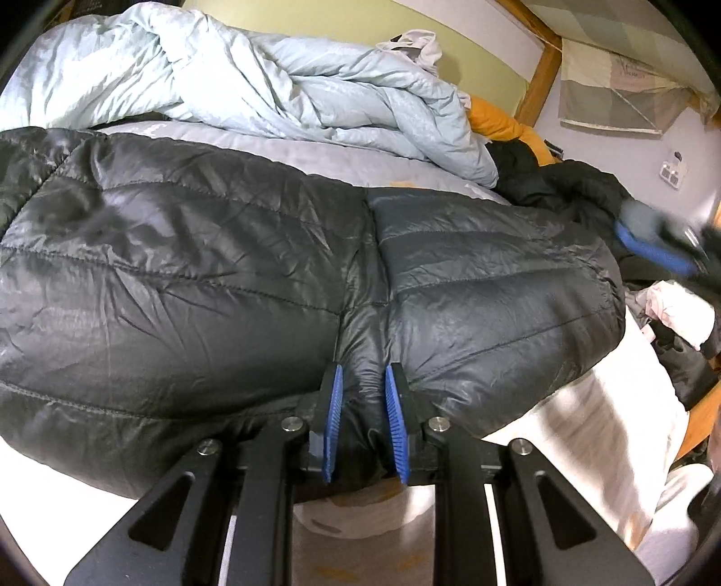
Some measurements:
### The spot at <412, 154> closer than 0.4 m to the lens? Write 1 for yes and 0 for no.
0

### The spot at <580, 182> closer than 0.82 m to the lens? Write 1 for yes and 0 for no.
1

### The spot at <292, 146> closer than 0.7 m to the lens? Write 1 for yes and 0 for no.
1

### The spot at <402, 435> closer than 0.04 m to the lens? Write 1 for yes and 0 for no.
0

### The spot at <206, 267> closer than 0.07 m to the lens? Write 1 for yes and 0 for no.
0

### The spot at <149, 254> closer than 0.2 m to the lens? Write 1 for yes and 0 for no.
1

